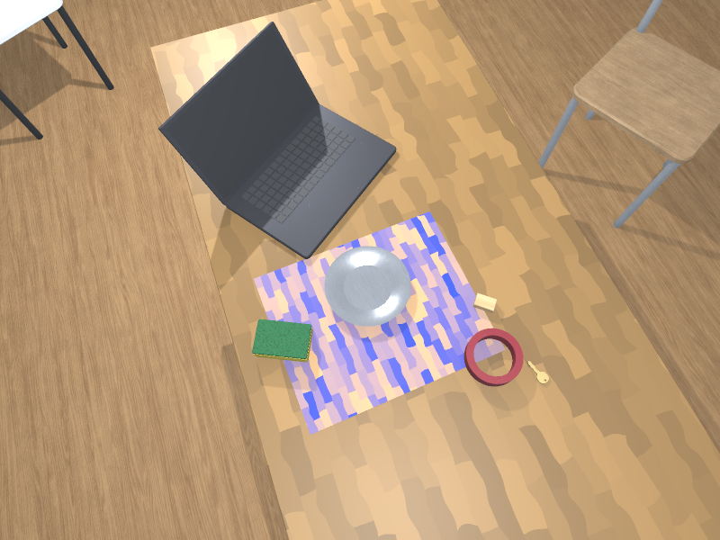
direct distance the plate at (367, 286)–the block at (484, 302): 9.0 inches
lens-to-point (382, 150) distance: 43.9 inches
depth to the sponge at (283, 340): 36.5 inches
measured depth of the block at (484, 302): 38.0 inches
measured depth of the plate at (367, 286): 39.2 inches
